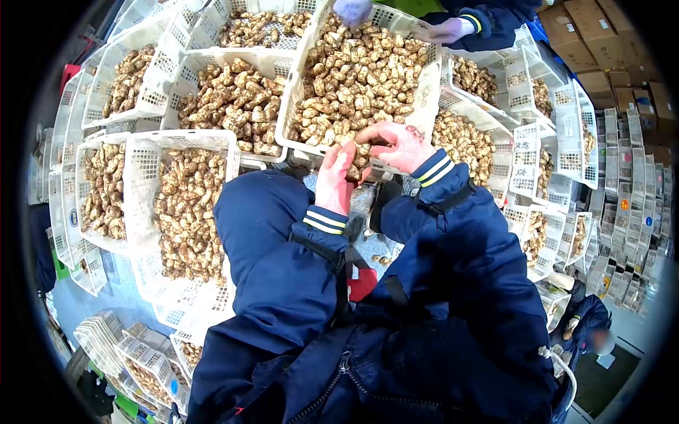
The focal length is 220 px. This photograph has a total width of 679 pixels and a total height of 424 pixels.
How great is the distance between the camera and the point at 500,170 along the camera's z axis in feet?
2.705

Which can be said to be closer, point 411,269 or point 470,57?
point 411,269

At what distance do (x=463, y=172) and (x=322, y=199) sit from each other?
223 millimetres

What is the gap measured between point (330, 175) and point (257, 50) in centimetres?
54.5

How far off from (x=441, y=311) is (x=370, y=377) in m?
0.310

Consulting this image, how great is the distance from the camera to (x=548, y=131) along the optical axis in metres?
0.599

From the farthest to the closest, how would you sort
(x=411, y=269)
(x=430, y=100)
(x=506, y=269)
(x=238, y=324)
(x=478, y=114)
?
(x=478, y=114) > (x=430, y=100) > (x=411, y=269) > (x=506, y=269) > (x=238, y=324)

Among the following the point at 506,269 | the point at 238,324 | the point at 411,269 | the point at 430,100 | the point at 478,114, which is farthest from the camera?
the point at 478,114

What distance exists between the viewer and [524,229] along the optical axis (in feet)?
2.151

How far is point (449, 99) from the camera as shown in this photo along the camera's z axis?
0.699 meters

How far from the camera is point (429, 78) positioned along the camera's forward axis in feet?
1.591

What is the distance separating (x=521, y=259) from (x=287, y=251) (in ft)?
1.217

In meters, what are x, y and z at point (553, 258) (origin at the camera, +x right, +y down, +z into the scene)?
(1.112, 0.263, 0.819)

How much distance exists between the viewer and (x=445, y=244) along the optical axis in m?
0.343

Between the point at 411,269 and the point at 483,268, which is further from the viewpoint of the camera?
the point at 411,269

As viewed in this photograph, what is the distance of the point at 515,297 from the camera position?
0.718 ft

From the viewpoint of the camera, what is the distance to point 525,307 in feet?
0.651

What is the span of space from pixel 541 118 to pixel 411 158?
2.567 ft

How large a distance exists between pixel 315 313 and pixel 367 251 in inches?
23.28

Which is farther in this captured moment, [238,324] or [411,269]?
[411,269]

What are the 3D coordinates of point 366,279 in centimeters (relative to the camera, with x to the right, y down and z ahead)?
(4.0, 26.1, 81.2)

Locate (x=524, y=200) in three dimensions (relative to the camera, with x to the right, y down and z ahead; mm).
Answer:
(826, -54, 828)

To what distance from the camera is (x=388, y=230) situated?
2.153ft
